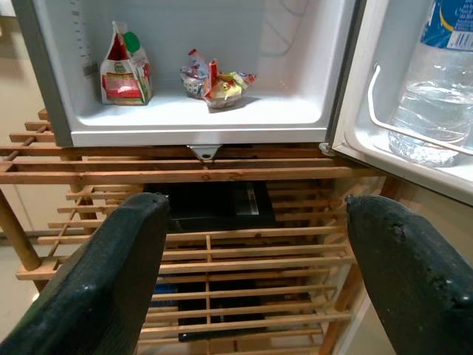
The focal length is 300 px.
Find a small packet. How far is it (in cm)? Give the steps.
Pixel: (126, 73)
Edges: (123, 23), (127, 104)
Size in pixels = sqrt((127 - 123)**2 + (104 - 23)**2) = 81 px
Real size ~ 12.1 cm
Depth = focal length * real size / size in pixels = 300 * 12.1 / 81 = 44.8 cm
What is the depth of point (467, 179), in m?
0.27
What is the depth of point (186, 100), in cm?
50.6
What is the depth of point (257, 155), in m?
0.46
